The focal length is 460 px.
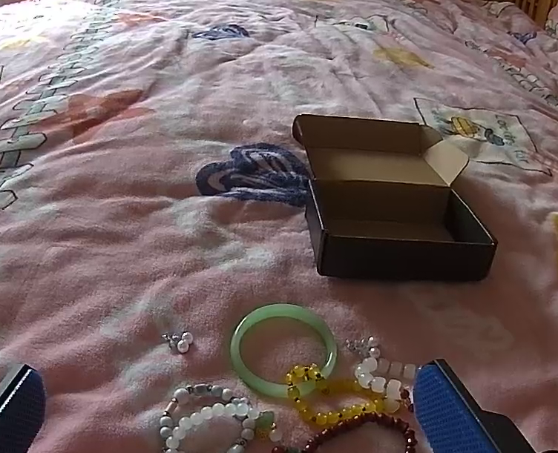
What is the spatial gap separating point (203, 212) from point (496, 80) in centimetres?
65.2

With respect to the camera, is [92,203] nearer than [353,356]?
No

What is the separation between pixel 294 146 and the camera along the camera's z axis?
0.521 metres

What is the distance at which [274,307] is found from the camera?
1.094 ft

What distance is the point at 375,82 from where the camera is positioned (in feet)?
2.323

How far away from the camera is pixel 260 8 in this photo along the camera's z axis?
3.614 ft

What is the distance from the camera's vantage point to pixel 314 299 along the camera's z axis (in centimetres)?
35.0

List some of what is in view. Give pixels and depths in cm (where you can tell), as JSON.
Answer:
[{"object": "green bangle", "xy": [283, 348]}, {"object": "open black box", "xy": [398, 221], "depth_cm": 44.0}]

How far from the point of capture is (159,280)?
35.2 centimetres

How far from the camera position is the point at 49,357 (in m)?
0.279

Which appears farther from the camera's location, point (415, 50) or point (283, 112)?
point (415, 50)

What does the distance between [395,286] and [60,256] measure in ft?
0.930

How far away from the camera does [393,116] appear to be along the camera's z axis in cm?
59.7

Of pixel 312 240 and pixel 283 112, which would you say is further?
pixel 283 112

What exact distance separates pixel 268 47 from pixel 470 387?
2.385 ft

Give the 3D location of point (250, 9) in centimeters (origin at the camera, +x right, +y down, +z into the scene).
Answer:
(-6.3, -56.9, 109.7)

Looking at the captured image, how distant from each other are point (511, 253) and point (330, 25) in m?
0.777

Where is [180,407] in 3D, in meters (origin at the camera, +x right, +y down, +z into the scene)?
(-0.060, 0.114, 0.267)
